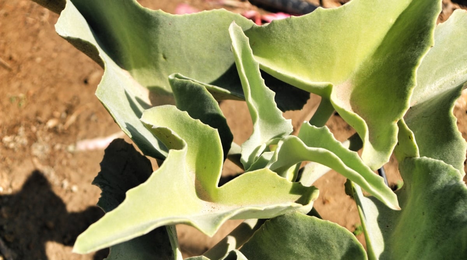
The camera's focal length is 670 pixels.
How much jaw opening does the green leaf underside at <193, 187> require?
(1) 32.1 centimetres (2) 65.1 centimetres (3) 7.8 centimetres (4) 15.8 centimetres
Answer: 3
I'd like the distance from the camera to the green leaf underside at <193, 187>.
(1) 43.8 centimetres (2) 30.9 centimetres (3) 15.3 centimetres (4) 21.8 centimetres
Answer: 1
